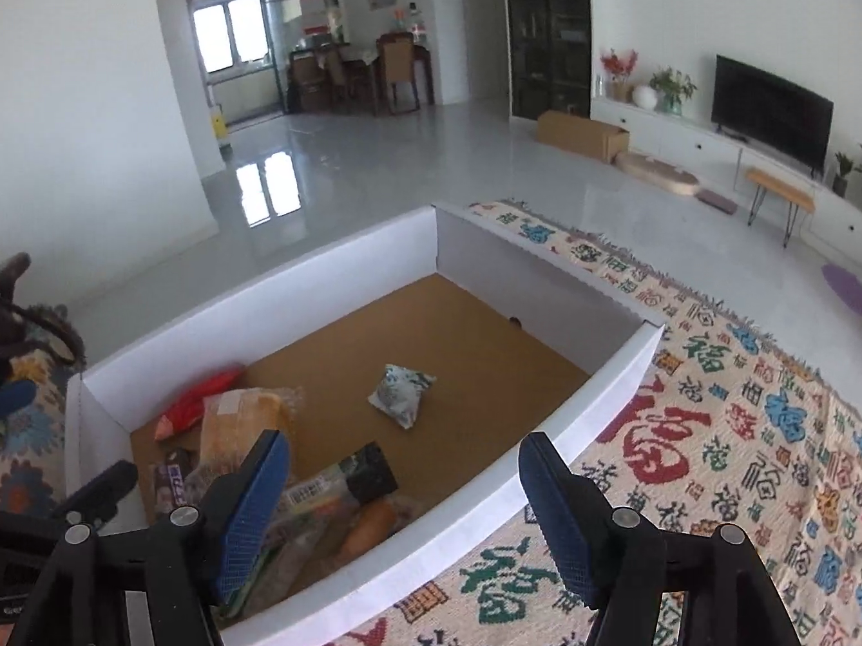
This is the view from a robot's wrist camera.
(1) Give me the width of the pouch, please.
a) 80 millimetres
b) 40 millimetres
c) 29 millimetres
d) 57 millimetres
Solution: b)
